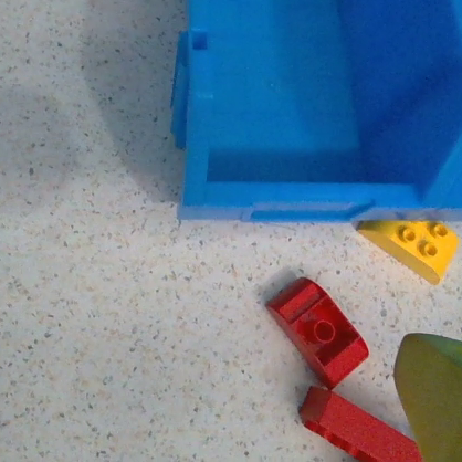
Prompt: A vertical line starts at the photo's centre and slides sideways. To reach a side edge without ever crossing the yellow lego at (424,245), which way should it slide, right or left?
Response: Left

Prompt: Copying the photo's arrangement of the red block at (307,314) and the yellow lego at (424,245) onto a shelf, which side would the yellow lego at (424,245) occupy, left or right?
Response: Right

